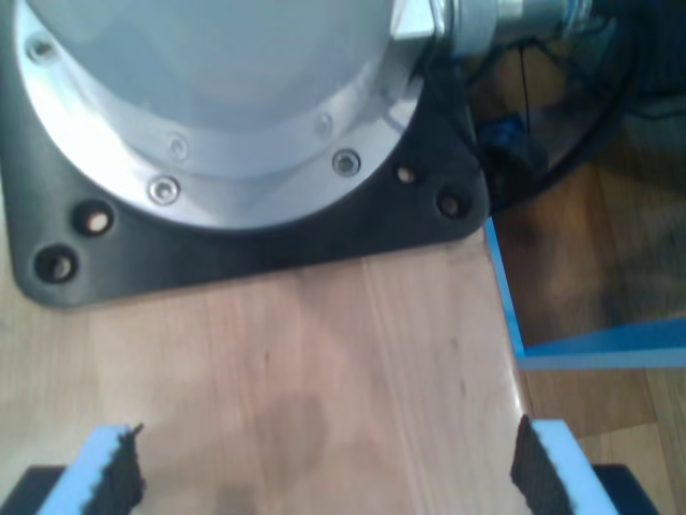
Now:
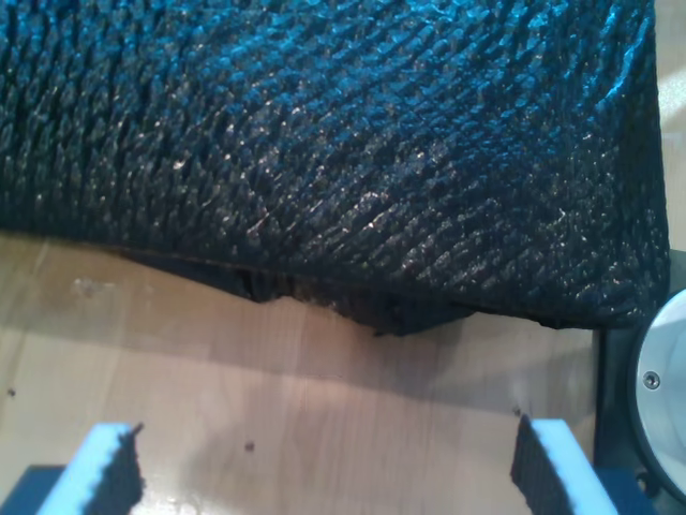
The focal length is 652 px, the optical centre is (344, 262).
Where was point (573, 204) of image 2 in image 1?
out of view
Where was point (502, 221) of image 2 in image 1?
out of view
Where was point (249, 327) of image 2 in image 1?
out of view
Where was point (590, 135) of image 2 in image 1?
out of view
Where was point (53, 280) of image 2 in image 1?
out of view
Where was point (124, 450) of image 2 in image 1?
on the gripper
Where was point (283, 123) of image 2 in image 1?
out of view
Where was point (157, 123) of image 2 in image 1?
out of view
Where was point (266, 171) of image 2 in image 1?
out of view
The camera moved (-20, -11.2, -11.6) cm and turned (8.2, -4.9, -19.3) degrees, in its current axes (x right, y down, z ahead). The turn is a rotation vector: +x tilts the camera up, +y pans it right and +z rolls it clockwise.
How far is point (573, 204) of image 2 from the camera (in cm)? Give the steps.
In image 1: out of view, so can't triangulate
Estimated depth ≈ 25.0 cm
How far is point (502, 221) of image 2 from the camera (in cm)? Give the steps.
In image 1: out of view, so can't triangulate
Estimated depth ≈ 24.3 cm
